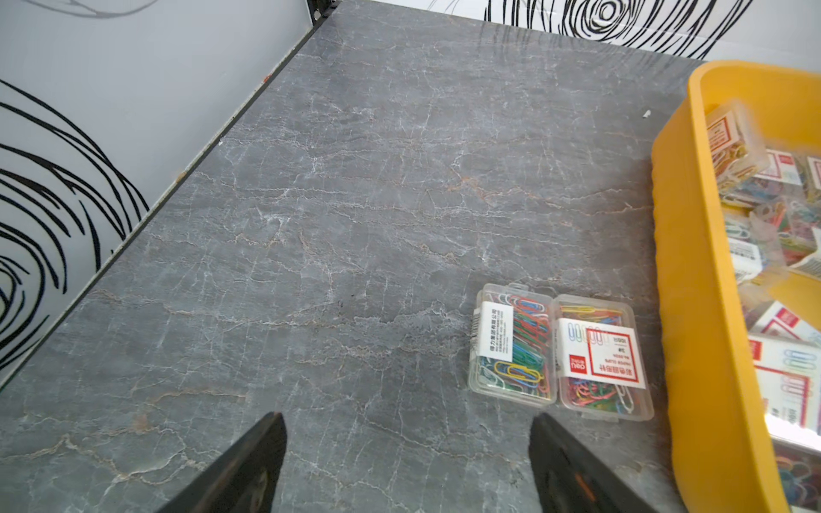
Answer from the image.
From the wrist camera view, is the shallow yellow plastic tray near x=725, y=471 on the gripper's left side? Answer yes or no.
No.

in gripper frame, up/down to the shallow yellow plastic tray near x=725, y=471?
Down 5.4 centimetres.

